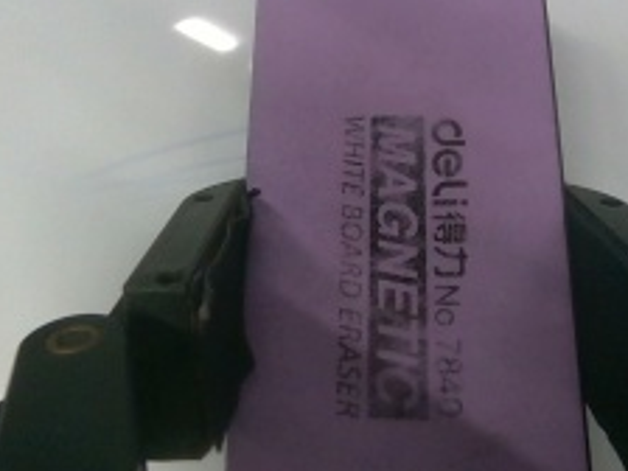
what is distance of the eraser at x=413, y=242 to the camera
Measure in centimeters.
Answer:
I'd estimate 8.4cm.
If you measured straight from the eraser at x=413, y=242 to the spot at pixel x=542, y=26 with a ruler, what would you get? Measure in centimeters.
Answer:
Looks like 3.7cm.
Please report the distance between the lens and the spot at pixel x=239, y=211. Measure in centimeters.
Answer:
The depth is 8.8cm.
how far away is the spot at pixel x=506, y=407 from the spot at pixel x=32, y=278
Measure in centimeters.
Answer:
My estimate is 9.6cm.
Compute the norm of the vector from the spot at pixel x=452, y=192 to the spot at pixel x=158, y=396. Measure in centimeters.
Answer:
Roughly 4.6cm.
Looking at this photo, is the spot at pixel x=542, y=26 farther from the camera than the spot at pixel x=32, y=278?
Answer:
No
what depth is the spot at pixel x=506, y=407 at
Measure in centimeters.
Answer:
7.8cm from the camera.
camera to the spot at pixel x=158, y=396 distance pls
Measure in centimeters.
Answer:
Looks like 7.4cm.
